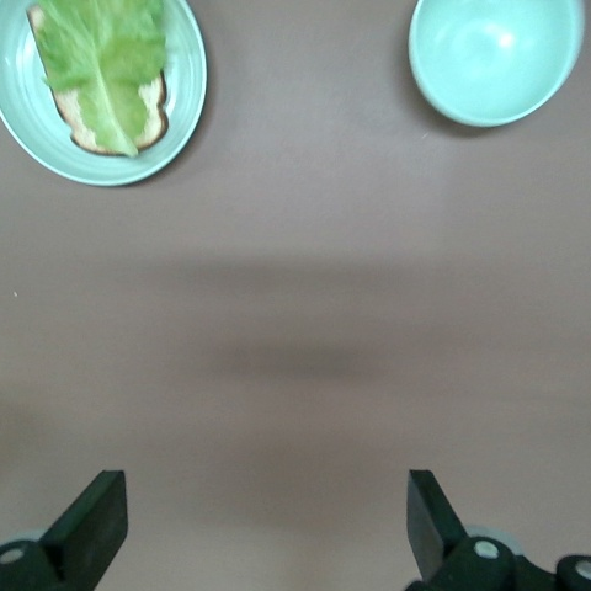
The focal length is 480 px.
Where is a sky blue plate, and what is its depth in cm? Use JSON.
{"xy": [489, 60], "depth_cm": 42.3}
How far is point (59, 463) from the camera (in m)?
0.546
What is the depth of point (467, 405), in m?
0.513
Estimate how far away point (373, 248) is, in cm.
47.7
